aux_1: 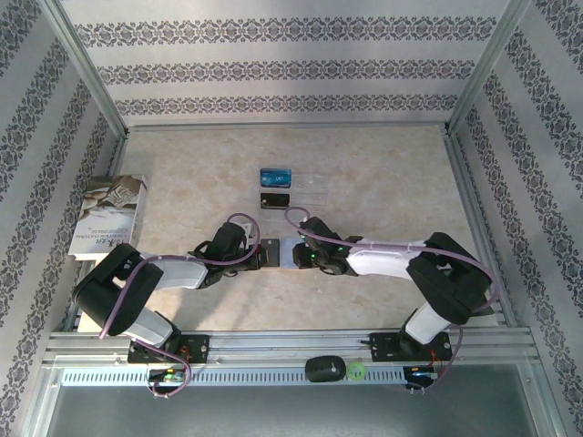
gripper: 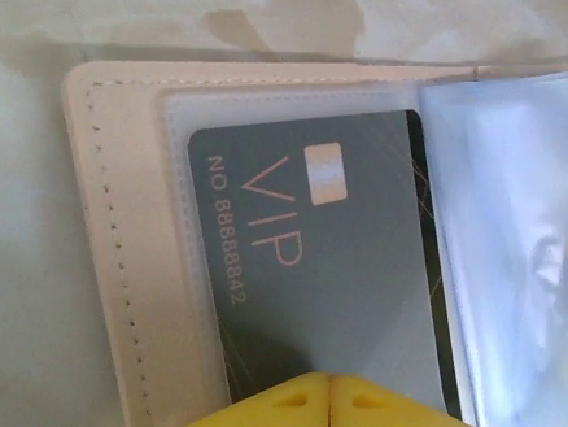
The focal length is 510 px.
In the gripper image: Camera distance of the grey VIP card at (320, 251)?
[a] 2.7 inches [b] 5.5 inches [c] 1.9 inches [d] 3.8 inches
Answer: [d] 3.8 inches
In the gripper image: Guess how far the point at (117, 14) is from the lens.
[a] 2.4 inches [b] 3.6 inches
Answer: [b] 3.6 inches
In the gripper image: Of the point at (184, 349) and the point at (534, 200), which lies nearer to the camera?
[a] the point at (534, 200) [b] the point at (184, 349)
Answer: [b] the point at (184, 349)
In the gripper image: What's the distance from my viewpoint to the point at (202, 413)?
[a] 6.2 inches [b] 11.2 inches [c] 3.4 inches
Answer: [c] 3.4 inches
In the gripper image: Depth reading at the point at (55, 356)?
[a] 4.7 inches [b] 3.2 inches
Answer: [b] 3.2 inches
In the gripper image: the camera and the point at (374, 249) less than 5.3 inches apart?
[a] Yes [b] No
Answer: [a] Yes
